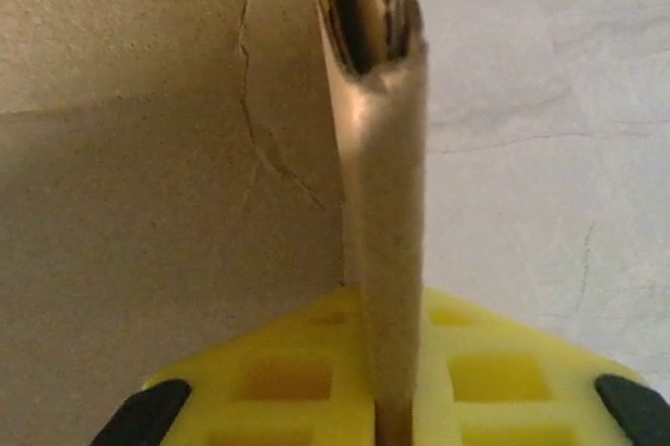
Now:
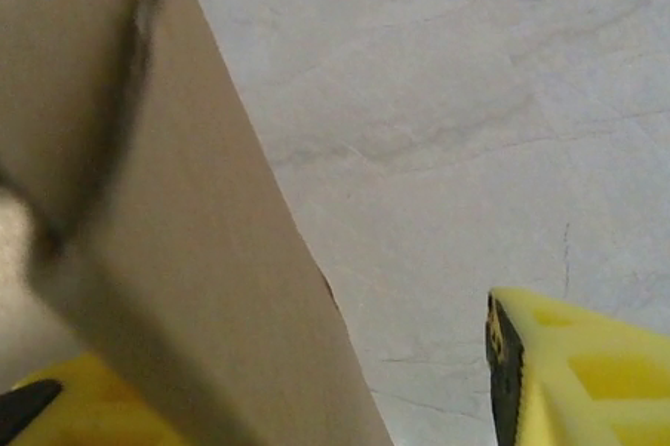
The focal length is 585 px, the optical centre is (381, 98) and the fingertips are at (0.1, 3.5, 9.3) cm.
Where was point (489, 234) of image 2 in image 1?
[509, 230]
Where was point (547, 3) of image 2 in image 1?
out of view
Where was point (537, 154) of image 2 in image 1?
[568, 150]
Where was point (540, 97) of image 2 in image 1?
[578, 89]
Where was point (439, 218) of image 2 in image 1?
[459, 206]
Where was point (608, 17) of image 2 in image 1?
[657, 15]
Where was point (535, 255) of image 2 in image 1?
[554, 257]
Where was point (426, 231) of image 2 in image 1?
[443, 219]
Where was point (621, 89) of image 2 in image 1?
[662, 92]
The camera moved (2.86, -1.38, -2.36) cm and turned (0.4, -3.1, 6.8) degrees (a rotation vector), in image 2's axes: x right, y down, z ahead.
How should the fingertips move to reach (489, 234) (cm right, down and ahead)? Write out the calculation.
Same point in image 1: (509, 230)
Lens distortion: small
Corrected for the turn = (509, 230) rotated by (-0.4, 3.1, -6.8) degrees = (558, 218)
Disparity in x = 558 - 489 = 69 px
Pixels from centre = 558 - 381 = 177 px
Depth = (focal length × move right - pixels from centre × move ahead) / disparity = (585 × 2.86 - 177 × (-2.36)) / 69 = (1673.1 - (-417.72)) / 69 = 2090.82 / 69 = 30.3 cm
Right of the camera = (x - centre x) × depth / focal length = (489 - 381) × 30.3 / 585 = 5.6 cm
Down from the camera = (y - centre y) × depth / focal length = (234 - 98) × 30.3 / 585 = 7.0 cm
From the fingertips = (right, down, depth) - fingertips = (5.6, 7.0, 30.3) - (0.1, 3.5, 9.3) = (5.5, 3.5, 21.0) cm
Between the fingers? no
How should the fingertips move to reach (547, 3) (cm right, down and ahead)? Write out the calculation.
Same point in image 1: out of view, so can't triangulate
Depth ≈ 30.7 cm
Right of the camera = (x - centre x) × depth / focal length = (547 - 381) × 30.7 / 585 = 8.7 cm
Down from the camera = (y - centre y) × depth / focal length = (3 - 98) × 30.7 / 585 = -5.0 cm
From the fingertips = (right, down, depth) - fingertips = (8.7, -5.0, 30.7) - (0.1, 3.5, 9.3) = (8.6, -8.5, 21.4) cm
Between the fingers? no
